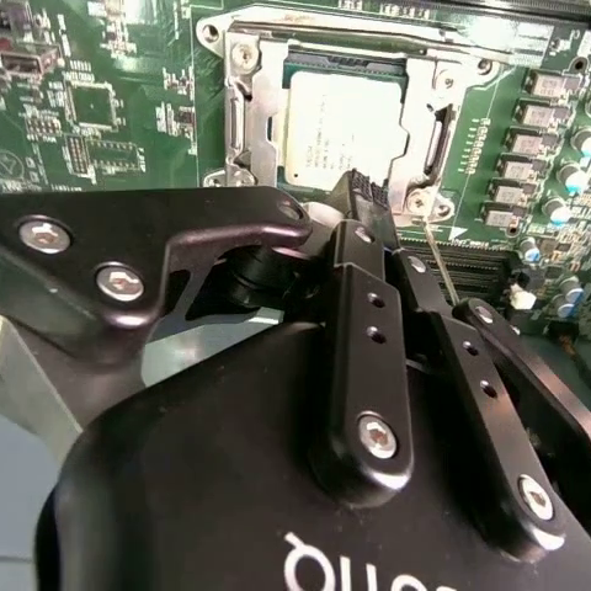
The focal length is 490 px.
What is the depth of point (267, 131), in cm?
17.9
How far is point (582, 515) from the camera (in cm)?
9.1
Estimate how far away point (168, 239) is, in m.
0.088
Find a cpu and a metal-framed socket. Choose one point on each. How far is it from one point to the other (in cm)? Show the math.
Cpu: at (341, 123), depth ≈ 17.5 cm
Metal-framed socket: at (251, 111), depth ≈ 17.5 cm
Difference in the image plane ≈ 3.3 cm
Depth difference = 17.5 - 17.5 = 0.0 cm
Total distance = √(difference in the image plane² + depth difference²) = √(3.3² + 0.0²) = 3.3 cm
